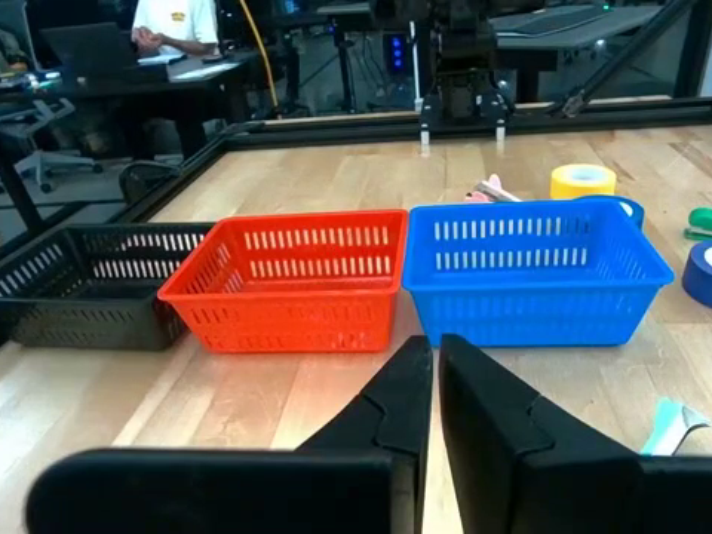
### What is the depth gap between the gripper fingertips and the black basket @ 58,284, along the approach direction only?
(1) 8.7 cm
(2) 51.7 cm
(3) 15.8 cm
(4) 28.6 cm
4

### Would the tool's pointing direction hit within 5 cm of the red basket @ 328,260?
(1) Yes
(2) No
2

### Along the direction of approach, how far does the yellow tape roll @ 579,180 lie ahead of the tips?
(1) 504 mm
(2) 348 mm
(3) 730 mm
2

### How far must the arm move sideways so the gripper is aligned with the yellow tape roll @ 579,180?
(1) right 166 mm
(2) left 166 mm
1

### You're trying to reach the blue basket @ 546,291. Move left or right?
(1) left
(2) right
2

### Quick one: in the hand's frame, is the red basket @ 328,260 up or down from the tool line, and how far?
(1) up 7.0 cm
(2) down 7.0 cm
2

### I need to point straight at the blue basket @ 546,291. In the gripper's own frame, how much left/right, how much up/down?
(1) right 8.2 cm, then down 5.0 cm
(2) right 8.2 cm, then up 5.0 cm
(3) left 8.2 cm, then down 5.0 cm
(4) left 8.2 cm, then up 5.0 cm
1

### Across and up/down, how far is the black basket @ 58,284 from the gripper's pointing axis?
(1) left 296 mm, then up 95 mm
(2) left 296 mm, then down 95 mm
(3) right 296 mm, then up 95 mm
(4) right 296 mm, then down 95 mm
2

